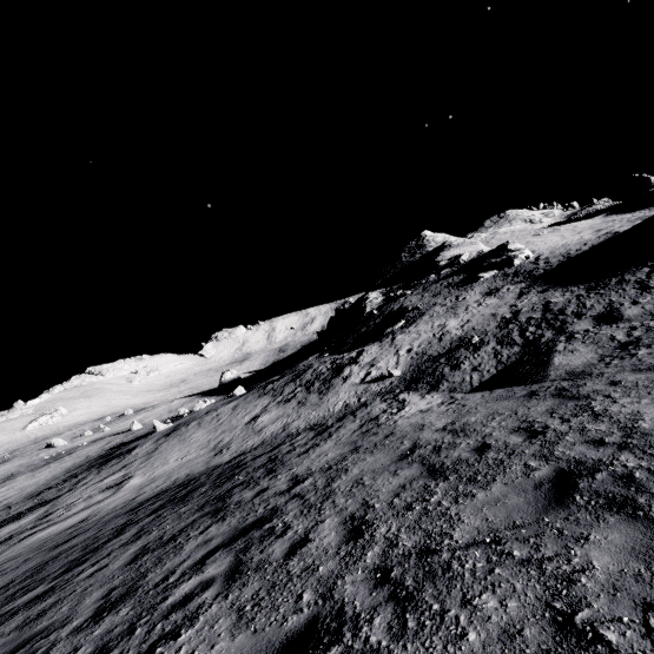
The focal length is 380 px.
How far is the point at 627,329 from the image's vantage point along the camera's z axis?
14.0m

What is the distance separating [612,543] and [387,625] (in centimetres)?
244

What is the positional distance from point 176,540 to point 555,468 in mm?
8110

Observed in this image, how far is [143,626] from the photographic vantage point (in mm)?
5273

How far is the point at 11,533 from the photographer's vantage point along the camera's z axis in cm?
1800

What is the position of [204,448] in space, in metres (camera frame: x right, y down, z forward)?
(-7.24, 7.23, 21.68)

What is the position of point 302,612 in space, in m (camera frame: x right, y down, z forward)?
(-0.30, 3.49, 4.40)

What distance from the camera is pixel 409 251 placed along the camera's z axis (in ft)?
244

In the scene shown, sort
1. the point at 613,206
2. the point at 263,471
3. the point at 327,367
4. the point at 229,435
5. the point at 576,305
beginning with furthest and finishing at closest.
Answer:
1. the point at 613,206
2. the point at 327,367
3. the point at 229,435
4. the point at 576,305
5. the point at 263,471

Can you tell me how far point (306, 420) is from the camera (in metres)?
19.8

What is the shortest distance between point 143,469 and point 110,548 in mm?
13180

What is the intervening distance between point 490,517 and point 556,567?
131 centimetres

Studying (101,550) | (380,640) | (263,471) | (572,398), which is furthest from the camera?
(263,471)

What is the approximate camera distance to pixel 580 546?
12.8 ft

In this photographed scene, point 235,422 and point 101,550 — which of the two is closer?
point 101,550

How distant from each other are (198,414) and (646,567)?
116 feet

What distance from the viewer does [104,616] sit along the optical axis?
603 cm

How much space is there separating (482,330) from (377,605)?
20439 mm

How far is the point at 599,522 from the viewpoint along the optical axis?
13.7ft

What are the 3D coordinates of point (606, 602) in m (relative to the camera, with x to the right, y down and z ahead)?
(2.37, 2.35, 3.14)

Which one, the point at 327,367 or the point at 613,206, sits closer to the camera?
the point at 327,367

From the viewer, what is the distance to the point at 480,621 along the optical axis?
11.1 ft

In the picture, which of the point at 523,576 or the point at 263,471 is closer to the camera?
the point at 523,576
